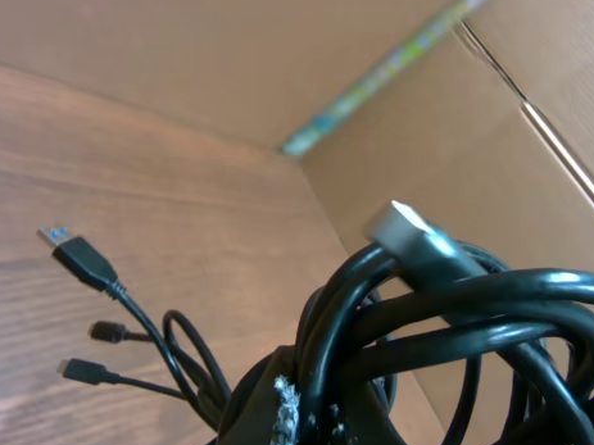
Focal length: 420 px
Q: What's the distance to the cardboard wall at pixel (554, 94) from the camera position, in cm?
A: I'd estimate 66.8 centimetres.
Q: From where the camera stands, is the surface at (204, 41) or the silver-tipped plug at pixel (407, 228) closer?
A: The silver-tipped plug at pixel (407, 228) is in front.
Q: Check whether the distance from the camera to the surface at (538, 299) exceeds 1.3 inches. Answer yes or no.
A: Yes
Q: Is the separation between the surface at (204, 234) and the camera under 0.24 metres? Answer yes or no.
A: No
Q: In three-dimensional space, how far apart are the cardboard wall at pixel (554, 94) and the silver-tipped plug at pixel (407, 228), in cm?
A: Straight line: 74.7 centimetres.
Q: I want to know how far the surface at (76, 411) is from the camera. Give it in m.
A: Its depth is about 0.342 metres.
